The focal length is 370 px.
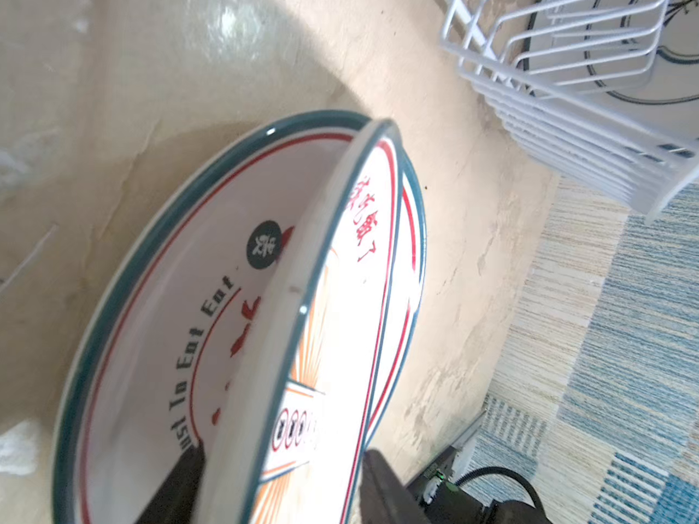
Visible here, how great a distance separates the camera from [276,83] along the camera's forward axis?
5.08 inches

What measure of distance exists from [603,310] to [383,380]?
619mm

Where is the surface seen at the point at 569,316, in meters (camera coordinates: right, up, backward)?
(0.374, -0.089, -0.725)

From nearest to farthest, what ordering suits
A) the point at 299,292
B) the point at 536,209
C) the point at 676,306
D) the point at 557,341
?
the point at 299,292 → the point at 536,209 → the point at 676,306 → the point at 557,341

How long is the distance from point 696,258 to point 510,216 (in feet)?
1.197

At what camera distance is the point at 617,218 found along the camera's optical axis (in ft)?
2.301

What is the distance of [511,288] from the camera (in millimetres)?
622

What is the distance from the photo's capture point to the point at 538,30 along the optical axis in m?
0.324

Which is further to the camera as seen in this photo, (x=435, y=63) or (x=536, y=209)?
(x=536, y=209)

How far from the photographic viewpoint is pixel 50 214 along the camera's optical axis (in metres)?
0.080

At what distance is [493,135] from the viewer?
0.344 metres

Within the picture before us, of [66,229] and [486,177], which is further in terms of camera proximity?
[486,177]

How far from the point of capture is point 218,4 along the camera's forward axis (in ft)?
0.337

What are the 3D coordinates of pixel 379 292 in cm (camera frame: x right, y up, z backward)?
(1.2, -1.4, -18.2)

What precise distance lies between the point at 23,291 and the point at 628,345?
805 mm

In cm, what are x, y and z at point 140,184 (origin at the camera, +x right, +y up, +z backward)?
(-6.1, 2.1, -9.7)

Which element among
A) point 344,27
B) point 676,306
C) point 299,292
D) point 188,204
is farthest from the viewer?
point 676,306

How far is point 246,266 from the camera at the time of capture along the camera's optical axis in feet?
0.409

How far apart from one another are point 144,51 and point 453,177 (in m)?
0.242

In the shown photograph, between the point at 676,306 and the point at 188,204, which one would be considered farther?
the point at 676,306

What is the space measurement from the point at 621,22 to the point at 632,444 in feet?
2.041

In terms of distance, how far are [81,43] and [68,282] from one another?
0.056 meters

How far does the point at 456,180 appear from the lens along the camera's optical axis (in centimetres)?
30.0
